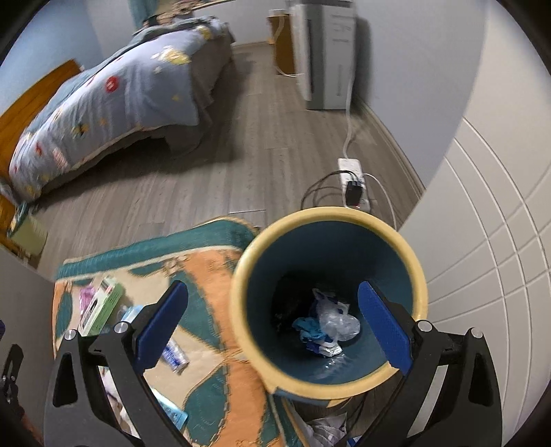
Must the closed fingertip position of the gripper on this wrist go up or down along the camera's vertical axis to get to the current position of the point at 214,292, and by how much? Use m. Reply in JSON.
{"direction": "down", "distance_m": 0.057}

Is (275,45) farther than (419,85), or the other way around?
(275,45)

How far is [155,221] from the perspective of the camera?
676 mm

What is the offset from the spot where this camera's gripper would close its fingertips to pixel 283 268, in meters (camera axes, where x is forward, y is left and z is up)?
(0.244, -0.018, -0.040)

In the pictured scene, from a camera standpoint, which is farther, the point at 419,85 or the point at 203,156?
the point at 203,156

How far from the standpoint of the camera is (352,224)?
29.9cm

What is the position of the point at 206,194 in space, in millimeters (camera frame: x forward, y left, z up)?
(710, 231, 108)

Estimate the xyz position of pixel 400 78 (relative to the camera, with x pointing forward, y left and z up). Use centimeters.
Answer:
(50.0, -44.0, 50.6)

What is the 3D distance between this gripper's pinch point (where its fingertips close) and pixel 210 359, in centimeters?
18.8

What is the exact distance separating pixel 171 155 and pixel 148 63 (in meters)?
0.456

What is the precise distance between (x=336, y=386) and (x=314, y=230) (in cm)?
22.4

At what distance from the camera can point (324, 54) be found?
69.1cm

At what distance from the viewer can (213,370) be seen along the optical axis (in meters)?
0.218

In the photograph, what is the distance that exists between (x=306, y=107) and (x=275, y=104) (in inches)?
6.82

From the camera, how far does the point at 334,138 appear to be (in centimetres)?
80.5

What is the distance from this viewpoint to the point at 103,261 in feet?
1.048

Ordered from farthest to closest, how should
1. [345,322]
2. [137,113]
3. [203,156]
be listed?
[203,156]
[137,113]
[345,322]

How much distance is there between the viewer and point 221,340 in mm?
240

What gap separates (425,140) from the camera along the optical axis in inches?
19.12

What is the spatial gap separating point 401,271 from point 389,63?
2.478 ft

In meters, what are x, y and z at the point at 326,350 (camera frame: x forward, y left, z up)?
(0.378, -0.113, -0.261)

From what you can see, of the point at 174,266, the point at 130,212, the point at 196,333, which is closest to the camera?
the point at 196,333

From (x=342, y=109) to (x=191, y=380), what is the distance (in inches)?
46.44

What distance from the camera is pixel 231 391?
0.660ft

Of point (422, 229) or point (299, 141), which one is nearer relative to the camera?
point (422, 229)

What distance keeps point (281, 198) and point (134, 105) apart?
0.672 meters

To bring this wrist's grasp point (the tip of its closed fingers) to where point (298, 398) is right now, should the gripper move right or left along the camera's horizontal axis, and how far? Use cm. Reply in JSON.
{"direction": "right", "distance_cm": 2.8}
